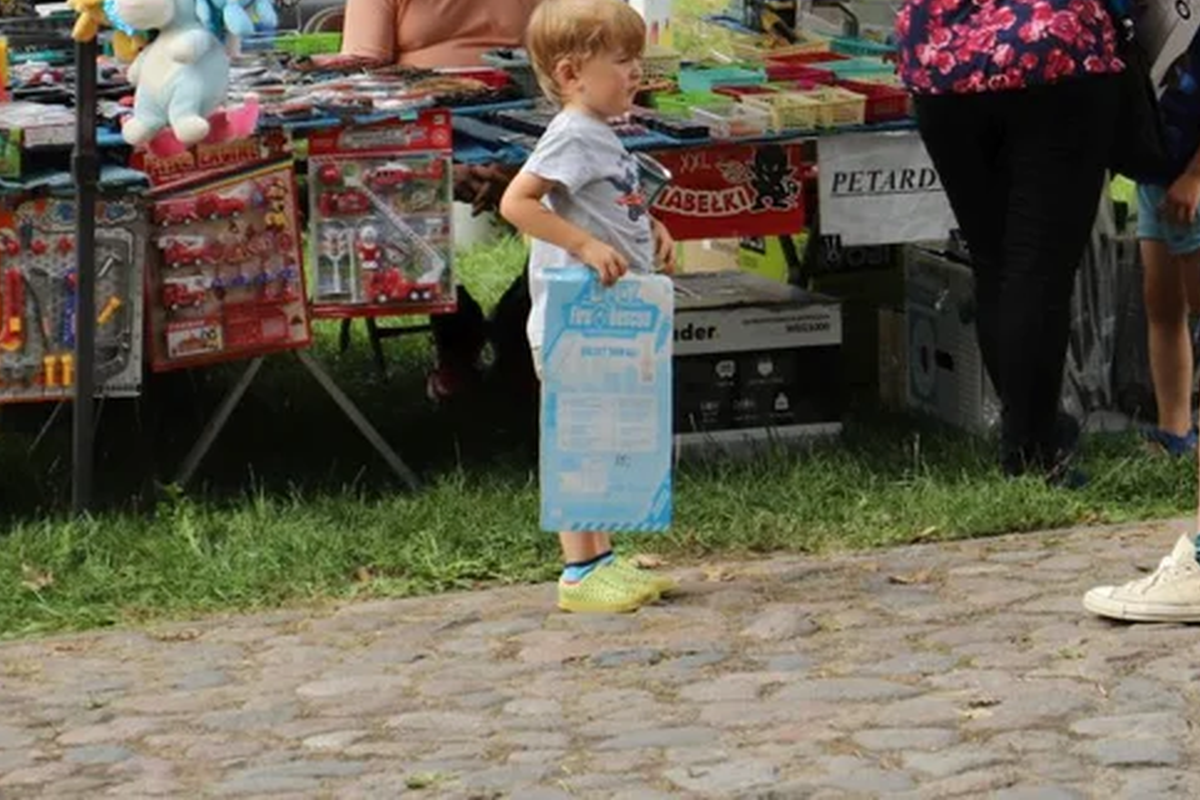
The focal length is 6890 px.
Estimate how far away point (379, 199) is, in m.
12.922
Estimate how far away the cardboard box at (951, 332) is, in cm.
1439.1
